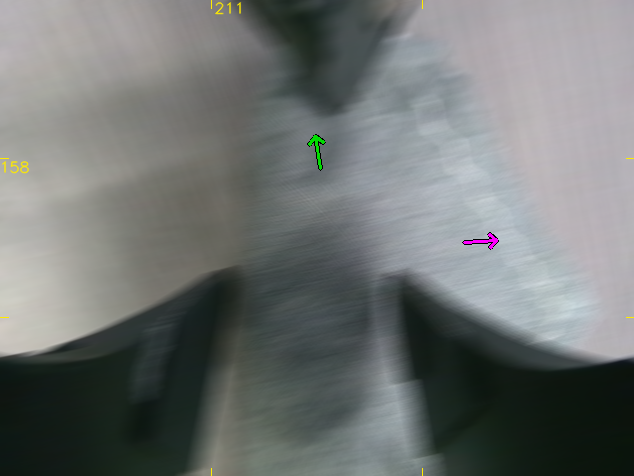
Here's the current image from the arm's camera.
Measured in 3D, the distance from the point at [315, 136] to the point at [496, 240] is 126 millimeters.
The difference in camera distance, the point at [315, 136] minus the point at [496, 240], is -68 millimeters.
